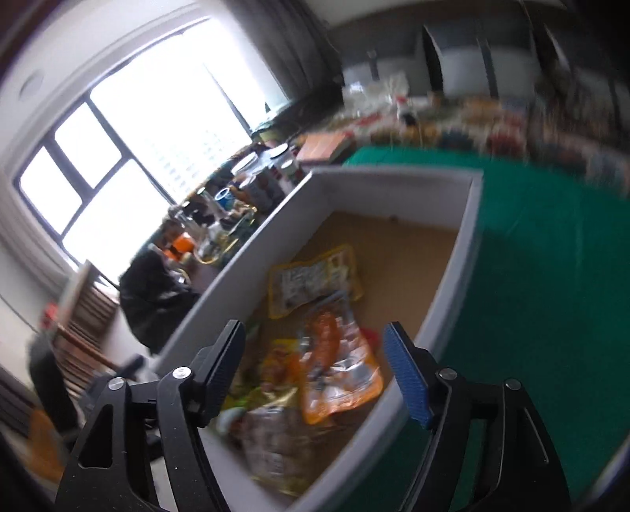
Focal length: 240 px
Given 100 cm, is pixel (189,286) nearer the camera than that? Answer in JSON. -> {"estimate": true}
